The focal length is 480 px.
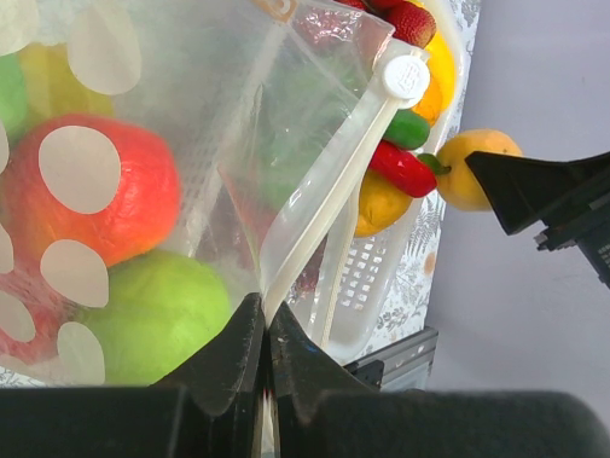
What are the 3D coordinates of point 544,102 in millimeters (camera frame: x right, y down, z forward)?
(364, -193, 753)

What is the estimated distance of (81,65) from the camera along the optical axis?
147 mm

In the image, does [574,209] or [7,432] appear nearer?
[7,432]

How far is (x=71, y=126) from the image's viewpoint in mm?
146

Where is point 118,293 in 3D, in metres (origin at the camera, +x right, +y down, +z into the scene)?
(-0.064, 0.022, 0.158)

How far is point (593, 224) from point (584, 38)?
48.8 cm

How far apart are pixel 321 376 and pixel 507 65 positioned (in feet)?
2.690

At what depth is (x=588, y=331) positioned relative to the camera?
2.406 ft

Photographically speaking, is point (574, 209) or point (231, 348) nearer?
point (231, 348)

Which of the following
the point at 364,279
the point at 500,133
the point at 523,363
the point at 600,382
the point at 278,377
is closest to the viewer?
the point at 278,377

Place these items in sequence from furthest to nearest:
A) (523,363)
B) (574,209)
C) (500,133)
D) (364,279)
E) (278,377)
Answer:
(523,363), (364,279), (500,133), (574,209), (278,377)

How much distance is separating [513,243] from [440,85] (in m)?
0.425

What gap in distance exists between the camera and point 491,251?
81.6 centimetres

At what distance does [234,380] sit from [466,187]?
37.8 cm

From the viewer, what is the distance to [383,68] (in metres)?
0.137

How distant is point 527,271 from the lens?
0.782 metres

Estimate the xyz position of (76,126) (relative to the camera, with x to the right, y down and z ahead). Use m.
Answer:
(-0.072, -0.033, 0.146)

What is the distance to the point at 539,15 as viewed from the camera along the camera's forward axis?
751 mm

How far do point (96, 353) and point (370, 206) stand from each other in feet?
1.037

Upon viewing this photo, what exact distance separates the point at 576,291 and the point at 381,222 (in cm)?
45.7

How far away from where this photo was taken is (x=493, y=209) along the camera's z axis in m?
0.400

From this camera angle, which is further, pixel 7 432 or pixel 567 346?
pixel 567 346

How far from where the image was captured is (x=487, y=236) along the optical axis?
0.817 m
